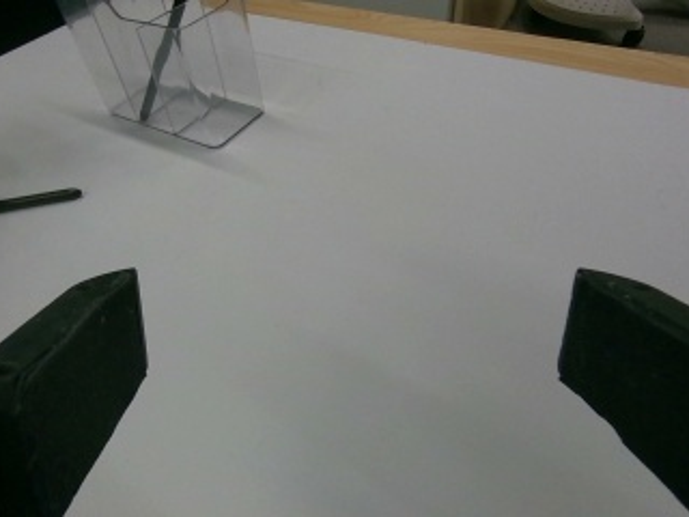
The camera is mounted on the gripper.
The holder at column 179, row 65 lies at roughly 28.5 centimetres from the camera.
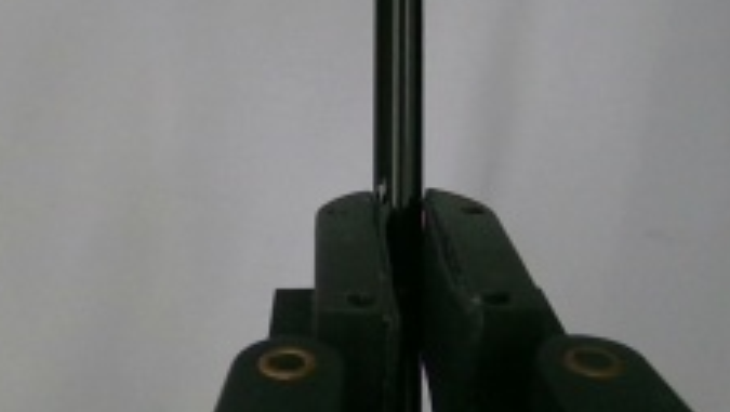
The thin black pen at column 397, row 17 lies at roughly 9.3 centimetres from the camera.
